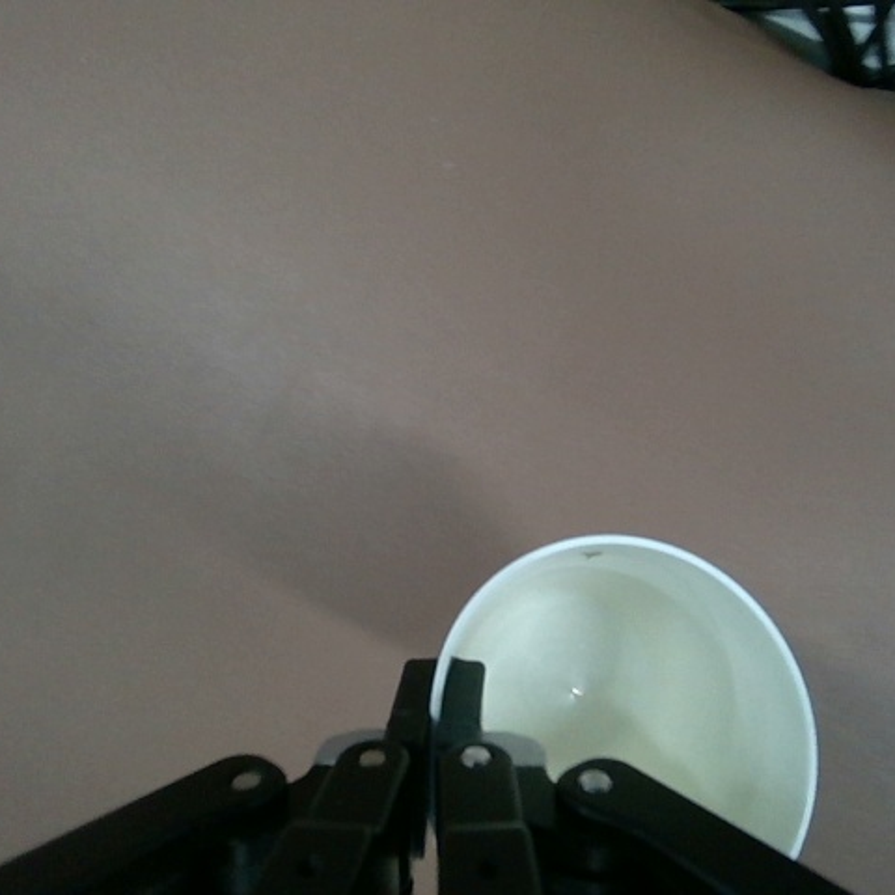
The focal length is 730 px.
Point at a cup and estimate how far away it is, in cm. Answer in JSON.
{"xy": [623, 651], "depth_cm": 19.0}
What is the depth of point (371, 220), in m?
0.305
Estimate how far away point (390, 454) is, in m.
0.296
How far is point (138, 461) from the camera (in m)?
0.304
